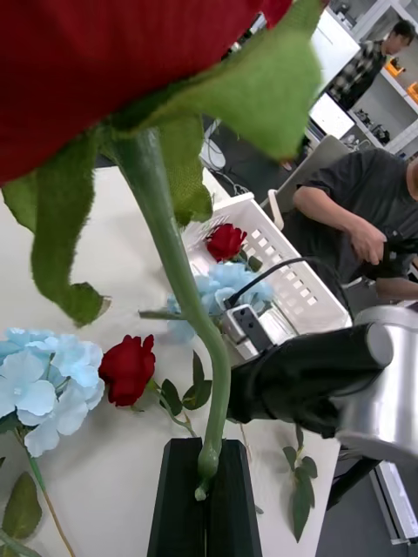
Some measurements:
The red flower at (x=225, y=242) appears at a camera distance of 70.6 cm.
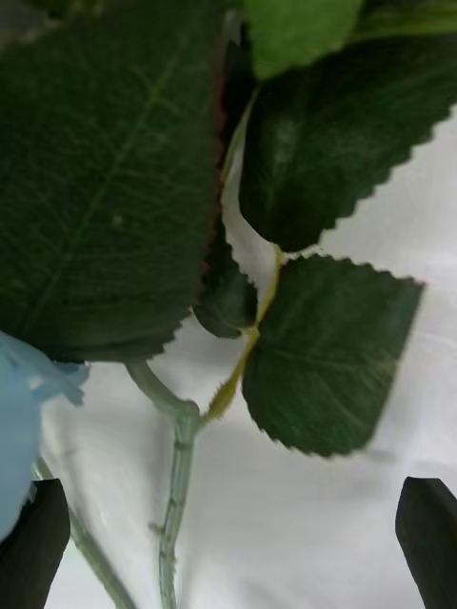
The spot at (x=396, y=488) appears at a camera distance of 11.4 cm.
